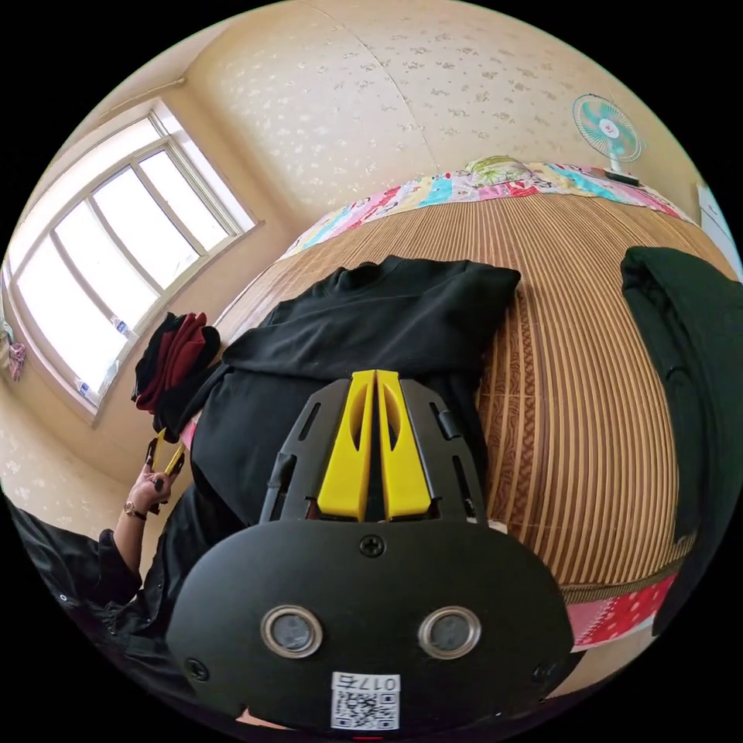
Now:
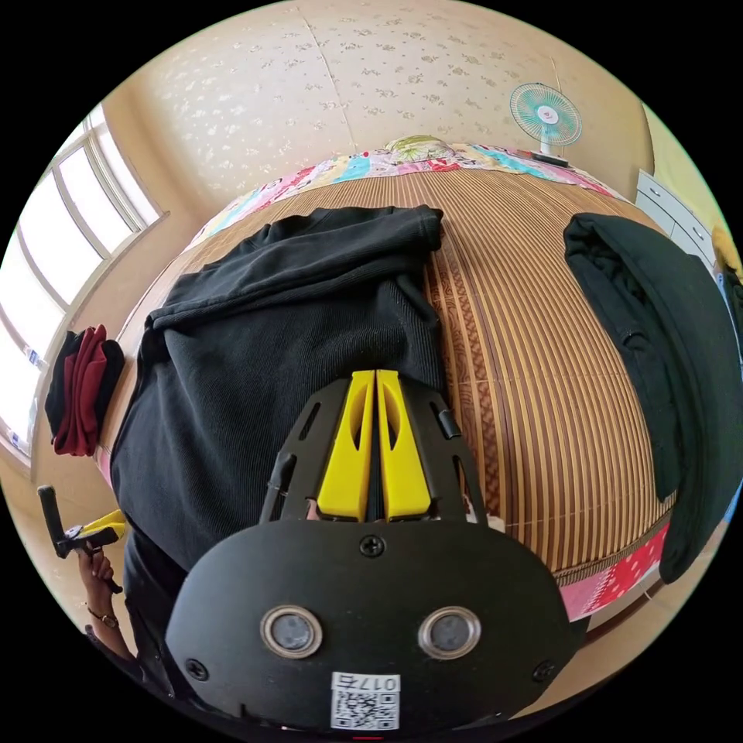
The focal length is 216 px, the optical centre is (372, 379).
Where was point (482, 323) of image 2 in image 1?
[538, 347]
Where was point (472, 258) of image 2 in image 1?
[539, 289]
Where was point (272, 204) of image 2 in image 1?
[362, 224]
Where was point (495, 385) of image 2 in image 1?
[541, 401]
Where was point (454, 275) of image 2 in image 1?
[521, 305]
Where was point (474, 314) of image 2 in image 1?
[532, 340]
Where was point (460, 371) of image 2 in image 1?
[513, 385]
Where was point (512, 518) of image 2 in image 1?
[532, 521]
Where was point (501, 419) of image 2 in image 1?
[539, 432]
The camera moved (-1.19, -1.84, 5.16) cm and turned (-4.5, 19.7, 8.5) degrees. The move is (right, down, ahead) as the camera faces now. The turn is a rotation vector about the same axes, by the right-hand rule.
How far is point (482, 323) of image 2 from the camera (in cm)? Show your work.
In image 1: (538, 347)
Lens distortion: too large to triangulate
Depth ≈ 21.5 cm
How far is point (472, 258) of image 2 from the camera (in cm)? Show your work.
In image 1: (539, 289)
Lens distortion: too large to triangulate
Depth ≈ 27.3 cm
